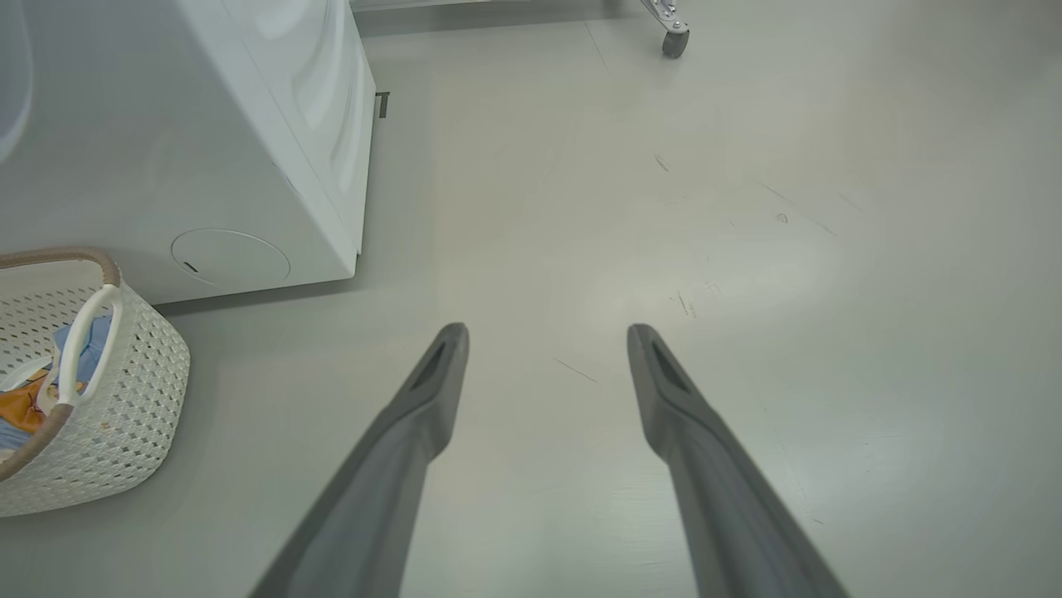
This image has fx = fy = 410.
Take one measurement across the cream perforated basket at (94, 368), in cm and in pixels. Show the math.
True size ≈ 22.3 cm
Edges: (94, 250), (94, 498)
Apparent size = 498 − 250 = 248 px
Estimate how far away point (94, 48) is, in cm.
24.7
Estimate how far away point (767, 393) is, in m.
0.43
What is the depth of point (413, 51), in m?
0.82
